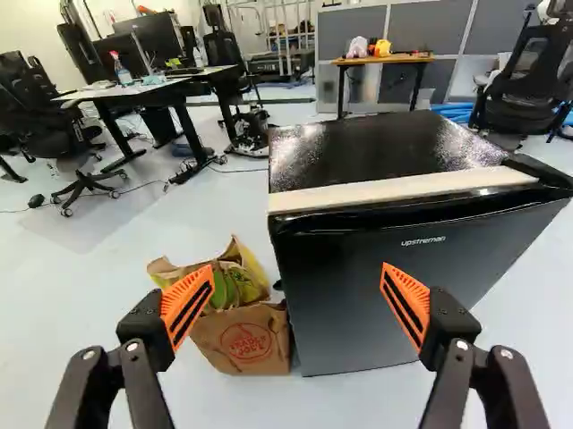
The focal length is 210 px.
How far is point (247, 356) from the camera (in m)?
0.773
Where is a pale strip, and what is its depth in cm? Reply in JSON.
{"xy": [424, 185], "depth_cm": 33.2}
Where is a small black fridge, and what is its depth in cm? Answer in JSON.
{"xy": [406, 191], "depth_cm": 32.4}
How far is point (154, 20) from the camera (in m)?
1.630
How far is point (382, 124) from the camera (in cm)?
53.2
